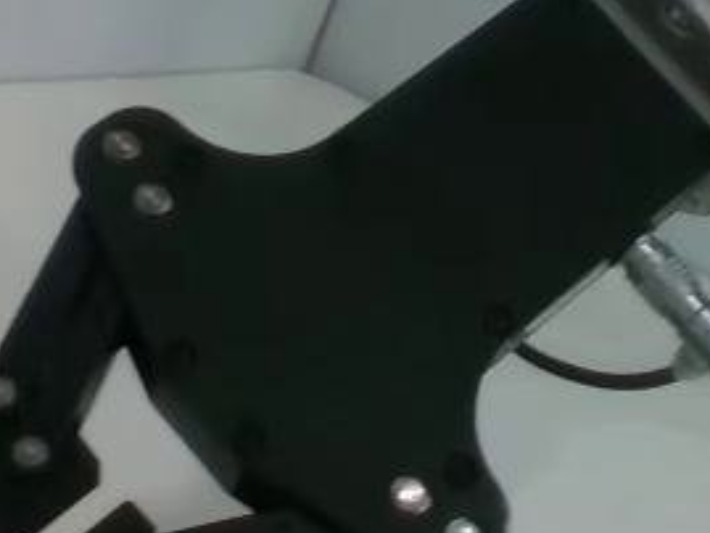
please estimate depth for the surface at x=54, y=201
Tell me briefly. Somewhere near 0.603m.
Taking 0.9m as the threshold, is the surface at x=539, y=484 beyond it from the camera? no
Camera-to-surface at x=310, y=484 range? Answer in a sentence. It's about 0.238m away.
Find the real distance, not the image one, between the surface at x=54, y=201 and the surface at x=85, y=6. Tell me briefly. Just about 0.150m.
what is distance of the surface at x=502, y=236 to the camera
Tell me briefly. About 0.249m.
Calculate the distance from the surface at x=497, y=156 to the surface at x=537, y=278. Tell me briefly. Somewhere around 0.020m.
